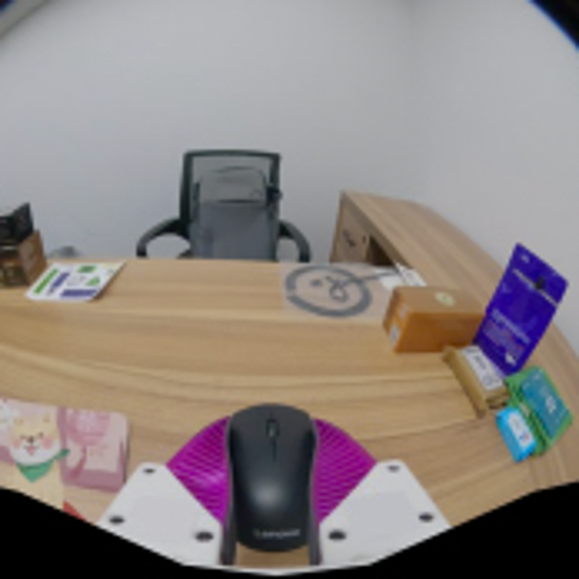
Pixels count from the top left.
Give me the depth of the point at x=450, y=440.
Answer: about 27.7 centimeters
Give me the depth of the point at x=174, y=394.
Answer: about 30.0 centimeters
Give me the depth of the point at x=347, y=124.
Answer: about 139.7 centimeters
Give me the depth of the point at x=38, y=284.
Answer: about 43.5 centimeters
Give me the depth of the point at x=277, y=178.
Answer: about 118.2 centimeters
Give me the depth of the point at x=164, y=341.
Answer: about 36.8 centimeters
